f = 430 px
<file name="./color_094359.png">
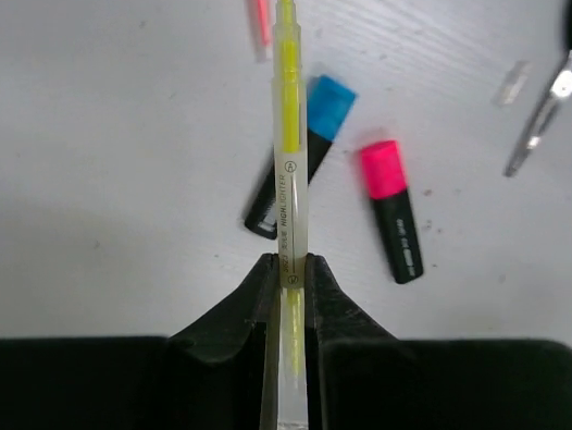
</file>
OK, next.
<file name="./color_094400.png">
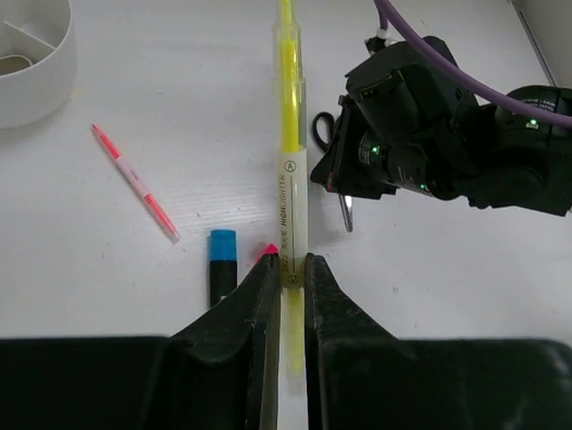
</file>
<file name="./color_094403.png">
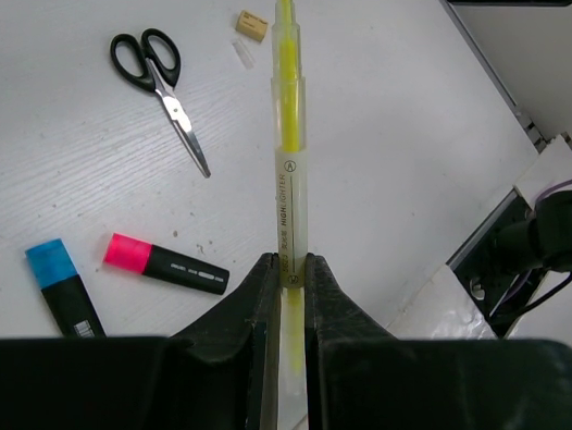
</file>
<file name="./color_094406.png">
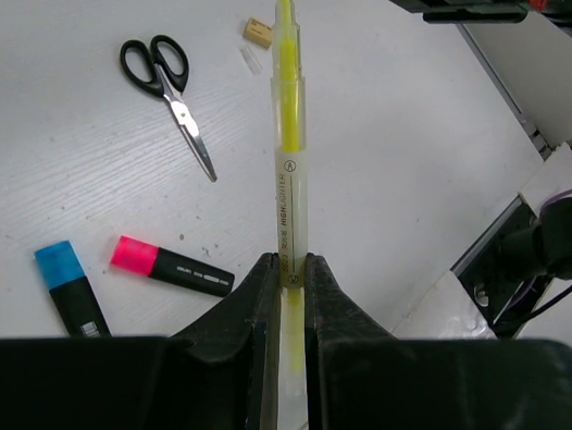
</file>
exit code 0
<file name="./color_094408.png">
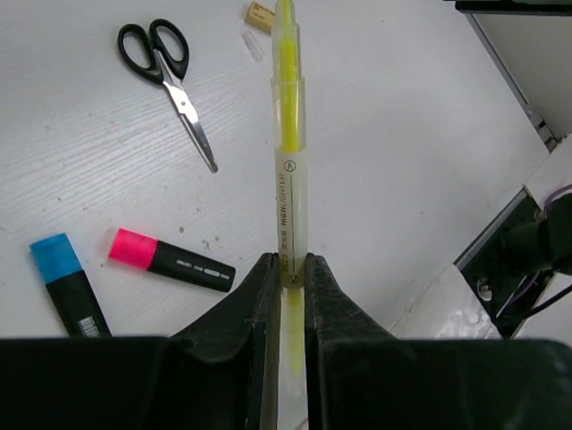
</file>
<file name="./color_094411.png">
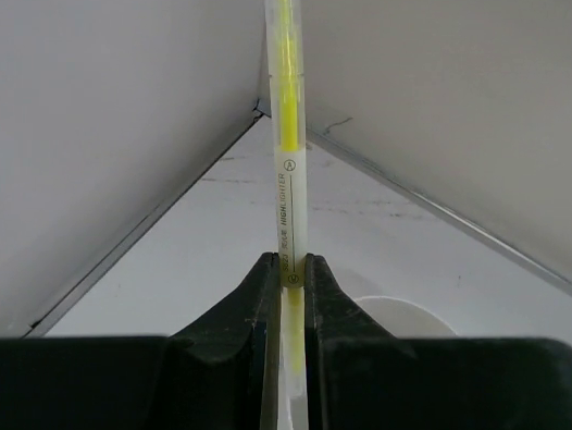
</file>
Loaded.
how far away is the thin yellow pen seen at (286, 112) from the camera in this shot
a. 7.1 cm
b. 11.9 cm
b
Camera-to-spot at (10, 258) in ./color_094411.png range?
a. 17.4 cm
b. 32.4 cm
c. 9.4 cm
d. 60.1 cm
b
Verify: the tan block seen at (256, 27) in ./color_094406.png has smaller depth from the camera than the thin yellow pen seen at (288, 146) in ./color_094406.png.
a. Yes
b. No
b
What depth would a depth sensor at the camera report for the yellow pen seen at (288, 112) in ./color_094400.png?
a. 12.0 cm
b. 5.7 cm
a
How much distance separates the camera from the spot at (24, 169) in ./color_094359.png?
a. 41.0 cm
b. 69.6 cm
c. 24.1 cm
c
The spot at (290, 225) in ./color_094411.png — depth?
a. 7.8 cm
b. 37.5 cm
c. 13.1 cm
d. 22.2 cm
c
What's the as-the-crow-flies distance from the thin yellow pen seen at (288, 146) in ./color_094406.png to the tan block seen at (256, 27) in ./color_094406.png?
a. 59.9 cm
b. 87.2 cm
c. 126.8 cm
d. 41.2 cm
d
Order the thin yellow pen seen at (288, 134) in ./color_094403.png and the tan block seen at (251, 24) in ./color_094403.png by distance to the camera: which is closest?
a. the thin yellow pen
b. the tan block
a
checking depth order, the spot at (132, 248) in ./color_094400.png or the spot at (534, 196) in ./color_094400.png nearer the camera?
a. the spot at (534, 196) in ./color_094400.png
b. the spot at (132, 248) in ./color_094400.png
a
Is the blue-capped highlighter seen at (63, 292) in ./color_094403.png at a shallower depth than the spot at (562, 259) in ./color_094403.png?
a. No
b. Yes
b
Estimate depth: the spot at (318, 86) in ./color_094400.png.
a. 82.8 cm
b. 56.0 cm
b
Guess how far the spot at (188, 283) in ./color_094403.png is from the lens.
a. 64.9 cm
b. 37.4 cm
b
